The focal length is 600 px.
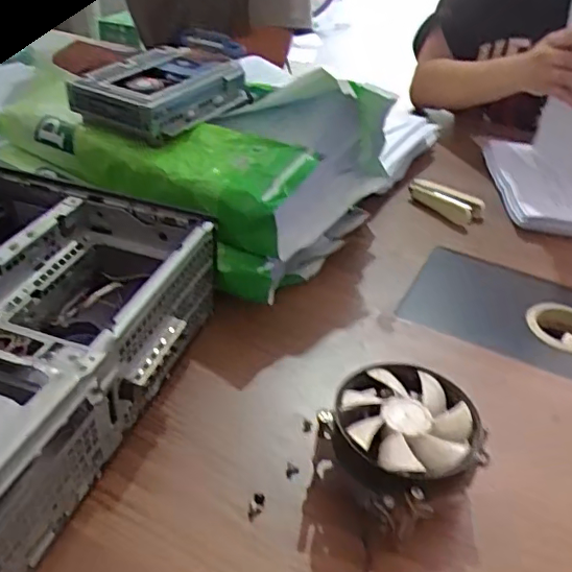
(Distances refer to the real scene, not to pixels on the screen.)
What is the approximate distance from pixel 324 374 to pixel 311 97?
31.6 centimetres

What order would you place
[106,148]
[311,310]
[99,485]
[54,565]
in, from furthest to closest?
[106,148]
[311,310]
[99,485]
[54,565]

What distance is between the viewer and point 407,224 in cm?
74.9

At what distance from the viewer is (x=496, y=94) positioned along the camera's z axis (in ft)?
3.074

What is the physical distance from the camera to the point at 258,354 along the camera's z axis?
0.545 m

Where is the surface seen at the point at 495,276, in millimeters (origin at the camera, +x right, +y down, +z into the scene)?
(230, -11, 662)

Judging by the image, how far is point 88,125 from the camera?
2.227 ft

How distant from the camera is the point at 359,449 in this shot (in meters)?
0.368

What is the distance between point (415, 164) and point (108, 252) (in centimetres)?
48.4

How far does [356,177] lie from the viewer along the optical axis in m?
0.691

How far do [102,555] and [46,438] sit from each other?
0.098m

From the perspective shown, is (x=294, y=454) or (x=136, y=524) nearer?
(x=136, y=524)

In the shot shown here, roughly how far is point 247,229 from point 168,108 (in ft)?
0.605

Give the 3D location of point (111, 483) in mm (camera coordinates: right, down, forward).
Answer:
(-121, 137, 418)

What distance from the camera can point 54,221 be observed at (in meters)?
0.529

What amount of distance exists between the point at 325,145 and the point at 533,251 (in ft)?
0.965

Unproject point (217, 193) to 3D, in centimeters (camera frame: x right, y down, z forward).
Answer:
(-6.4, -8.7, 56.5)

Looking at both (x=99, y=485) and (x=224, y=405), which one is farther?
(x=224, y=405)

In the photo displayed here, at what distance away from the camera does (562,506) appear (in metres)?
0.427

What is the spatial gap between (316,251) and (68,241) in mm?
245

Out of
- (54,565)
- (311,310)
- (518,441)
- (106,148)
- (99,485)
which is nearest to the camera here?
(54,565)

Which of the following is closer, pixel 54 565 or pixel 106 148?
pixel 54 565

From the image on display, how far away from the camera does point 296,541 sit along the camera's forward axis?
15.43 inches
